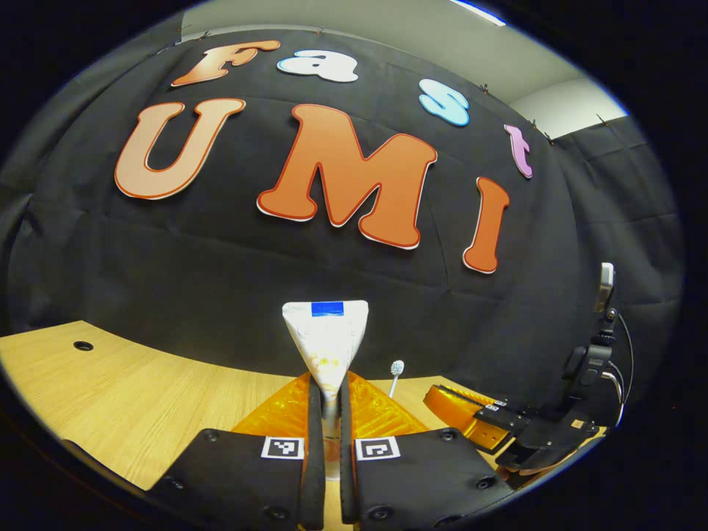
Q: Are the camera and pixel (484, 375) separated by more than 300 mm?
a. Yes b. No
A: a
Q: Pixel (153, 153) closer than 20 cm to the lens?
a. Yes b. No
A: b
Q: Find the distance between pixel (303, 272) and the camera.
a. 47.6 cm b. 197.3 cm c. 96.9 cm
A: a
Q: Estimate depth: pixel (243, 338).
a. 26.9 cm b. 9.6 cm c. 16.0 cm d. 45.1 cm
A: d
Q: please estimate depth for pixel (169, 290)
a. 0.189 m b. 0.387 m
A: b
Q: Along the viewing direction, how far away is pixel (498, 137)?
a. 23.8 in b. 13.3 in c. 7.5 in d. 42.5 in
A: a
